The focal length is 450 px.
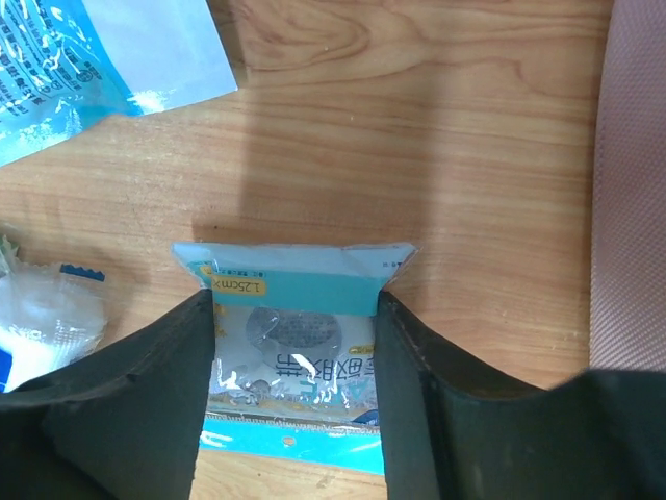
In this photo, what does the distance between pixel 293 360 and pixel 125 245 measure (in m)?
0.067

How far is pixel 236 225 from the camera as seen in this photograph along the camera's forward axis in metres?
0.140

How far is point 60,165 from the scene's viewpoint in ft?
0.424

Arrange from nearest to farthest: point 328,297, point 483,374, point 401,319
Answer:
1. point 483,374
2. point 401,319
3. point 328,297

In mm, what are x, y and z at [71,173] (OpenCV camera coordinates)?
(-80, -23, 130)

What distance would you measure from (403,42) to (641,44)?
54mm

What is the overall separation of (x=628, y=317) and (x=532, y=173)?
0.155 ft

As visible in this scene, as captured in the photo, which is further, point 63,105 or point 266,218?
point 266,218

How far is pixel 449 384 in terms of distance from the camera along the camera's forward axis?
0.072 m

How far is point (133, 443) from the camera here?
0.259 feet

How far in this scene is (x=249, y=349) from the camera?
14.6cm

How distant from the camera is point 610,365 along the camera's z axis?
0.142 m

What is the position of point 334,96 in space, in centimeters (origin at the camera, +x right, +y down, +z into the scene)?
(0.0, -4.2, 12.3)

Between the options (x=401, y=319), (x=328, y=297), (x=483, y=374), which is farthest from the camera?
(x=328, y=297)

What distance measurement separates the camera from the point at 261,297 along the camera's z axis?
138 millimetres

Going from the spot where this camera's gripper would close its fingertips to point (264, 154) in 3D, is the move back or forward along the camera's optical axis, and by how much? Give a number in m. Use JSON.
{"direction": "back", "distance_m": 0.019}

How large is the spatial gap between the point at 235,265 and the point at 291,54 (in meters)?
0.062

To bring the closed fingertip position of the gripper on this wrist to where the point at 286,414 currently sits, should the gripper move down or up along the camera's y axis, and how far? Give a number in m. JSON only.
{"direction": "down", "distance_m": 0.041}

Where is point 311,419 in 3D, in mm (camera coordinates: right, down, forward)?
(-8, 60, 159)

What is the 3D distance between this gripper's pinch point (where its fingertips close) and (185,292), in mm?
36

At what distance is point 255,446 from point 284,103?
12.7cm

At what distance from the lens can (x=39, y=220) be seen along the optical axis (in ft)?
0.449

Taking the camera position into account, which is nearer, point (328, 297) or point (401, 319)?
point (401, 319)

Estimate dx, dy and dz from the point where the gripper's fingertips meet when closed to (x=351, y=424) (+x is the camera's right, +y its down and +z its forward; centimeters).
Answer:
(2.1, 4.5, 1.1)

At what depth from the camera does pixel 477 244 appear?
0.145 m
